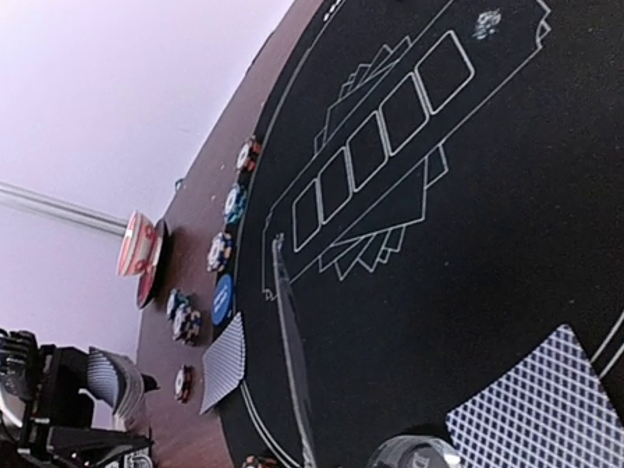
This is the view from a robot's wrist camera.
Judging by eye, pixel column 50, row 319 is 78 centimetres from the camera.
Pixel column 50, row 319 and pixel column 517, row 17 sit about 87 centimetres from each other.
Of the two, pixel column 361, row 295 and pixel column 204, row 407, the one nearest the camera is pixel column 361, row 295.
In terms of distance to the camera, between pixel column 517, row 17 and pixel column 162, row 297 the larger belongs to pixel column 162, row 297.
The straight-line distance between pixel column 116, row 0 and pixel column 162, row 297 is 45 centimetres.
From the camera's viewpoint, the farther of pixel column 602, row 429 and pixel column 116, row 0 is pixel column 116, row 0.
The real-world distance between pixel column 204, row 407 and pixel column 602, row 429 is approximately 35 centimetres.
